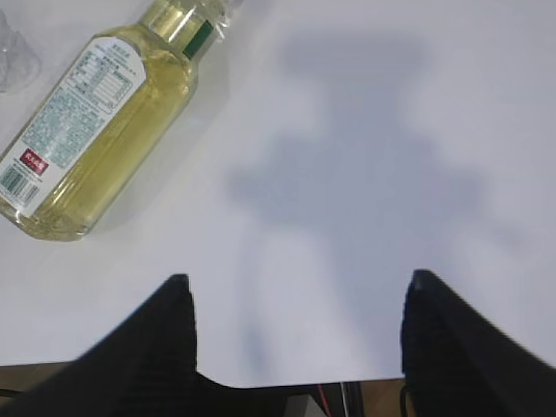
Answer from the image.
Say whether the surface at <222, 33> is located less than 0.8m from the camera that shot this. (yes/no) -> yes
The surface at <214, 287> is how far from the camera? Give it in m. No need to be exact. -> approximately 0.35m
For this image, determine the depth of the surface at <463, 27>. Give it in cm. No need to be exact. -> approximately 34cm
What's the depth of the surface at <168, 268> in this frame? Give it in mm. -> approximately 360mm
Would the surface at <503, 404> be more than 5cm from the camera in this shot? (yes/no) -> yes
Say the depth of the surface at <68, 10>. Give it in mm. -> approximately 387mm
